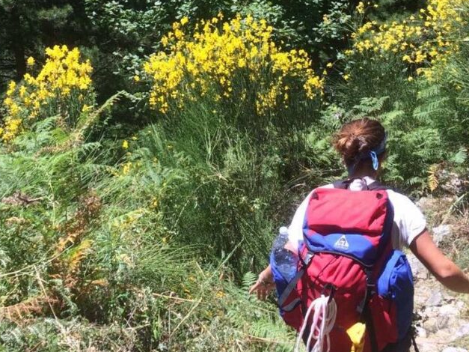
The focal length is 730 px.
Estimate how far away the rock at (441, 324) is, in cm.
443.4
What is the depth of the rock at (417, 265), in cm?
525.0
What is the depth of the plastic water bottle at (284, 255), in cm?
268.8
